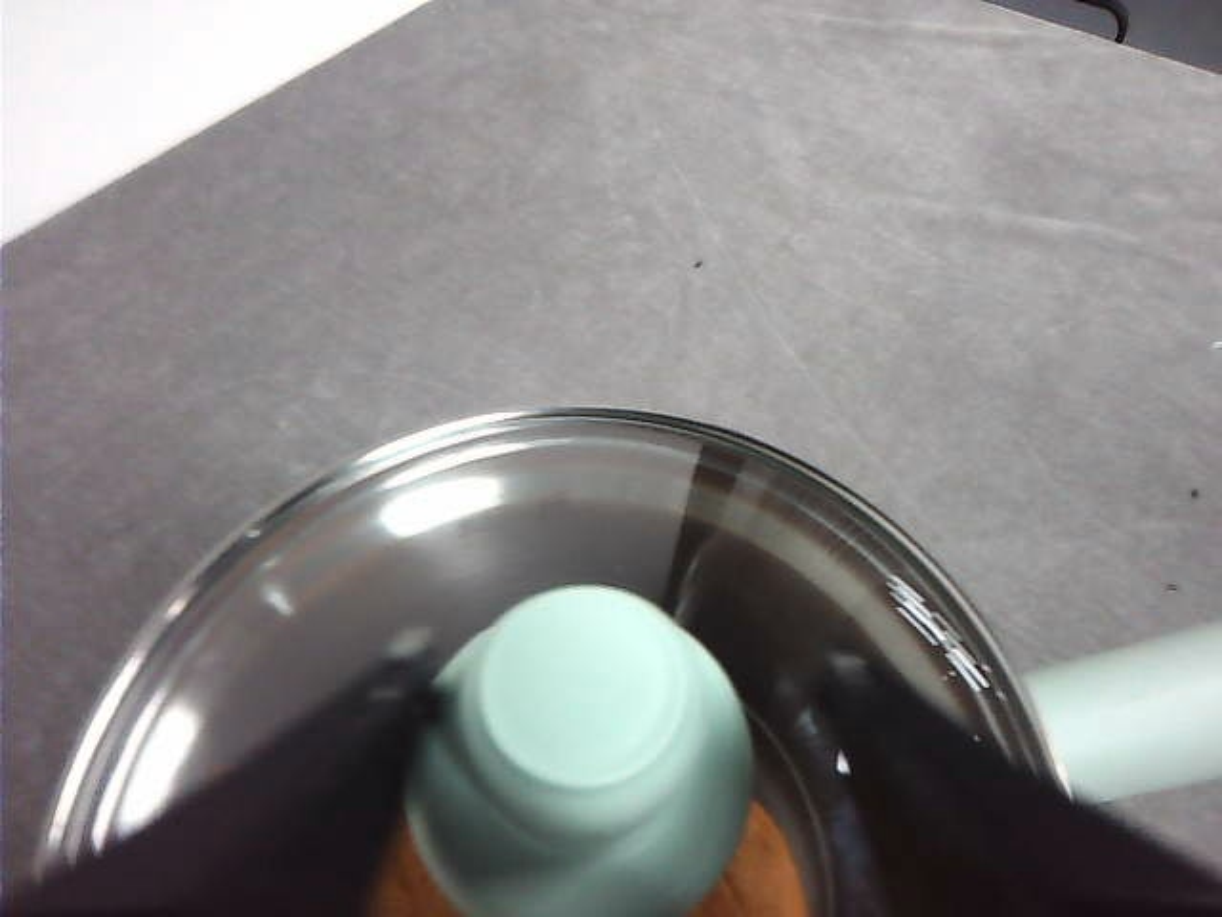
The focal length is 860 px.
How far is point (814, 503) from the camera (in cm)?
17.5
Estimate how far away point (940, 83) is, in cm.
55.2
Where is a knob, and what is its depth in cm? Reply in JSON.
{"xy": [583, 736], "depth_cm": 10.1}
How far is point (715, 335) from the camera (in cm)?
40.8
